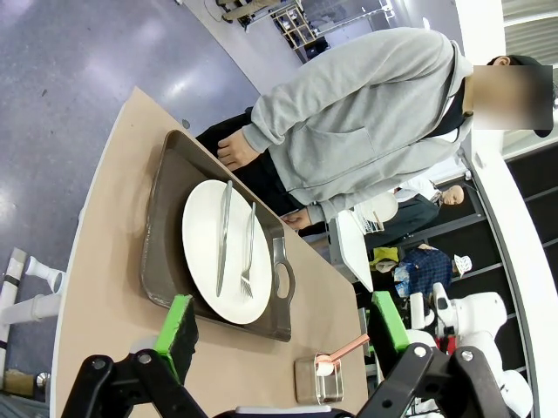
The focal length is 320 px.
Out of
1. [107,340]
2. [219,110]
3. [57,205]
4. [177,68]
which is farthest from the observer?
[219,110]

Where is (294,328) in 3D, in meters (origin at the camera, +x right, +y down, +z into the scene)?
(0.037, 0.269, 0.708)

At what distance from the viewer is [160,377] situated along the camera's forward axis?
0.282 feet

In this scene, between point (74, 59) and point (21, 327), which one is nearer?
point (21, 327)

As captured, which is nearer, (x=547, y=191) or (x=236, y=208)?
(x=236, y=208)

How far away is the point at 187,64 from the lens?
2.198 metres

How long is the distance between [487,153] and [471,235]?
48.60 inches

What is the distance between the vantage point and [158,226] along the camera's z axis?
0.427 m

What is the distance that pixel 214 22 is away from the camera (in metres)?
2.751

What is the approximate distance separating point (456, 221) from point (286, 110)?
4472 mm

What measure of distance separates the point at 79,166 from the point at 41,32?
0.743 m

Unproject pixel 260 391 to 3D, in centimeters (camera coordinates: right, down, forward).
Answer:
(-3.3, 32.0, 51.0)

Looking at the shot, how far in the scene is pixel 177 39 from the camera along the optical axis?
214.7 centimetres

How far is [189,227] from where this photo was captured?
1.516 feet

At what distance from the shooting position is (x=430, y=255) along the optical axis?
307.2 cm

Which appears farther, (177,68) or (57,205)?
(177,68)

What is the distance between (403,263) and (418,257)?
0.572 feet

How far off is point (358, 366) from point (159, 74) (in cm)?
199.2

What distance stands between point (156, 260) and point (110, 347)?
0.141m

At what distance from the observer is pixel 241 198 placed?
62.1 centimetres

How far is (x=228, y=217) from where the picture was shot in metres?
0.557

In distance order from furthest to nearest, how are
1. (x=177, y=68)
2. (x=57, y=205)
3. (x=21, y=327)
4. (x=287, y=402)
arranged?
1. (x=177, y=68)
2. (x=57, y=205)
3. (x=21, y=327)
4. (x=287, y=402)

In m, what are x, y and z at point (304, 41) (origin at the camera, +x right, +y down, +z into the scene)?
(0.404, -2.656, 4.366)
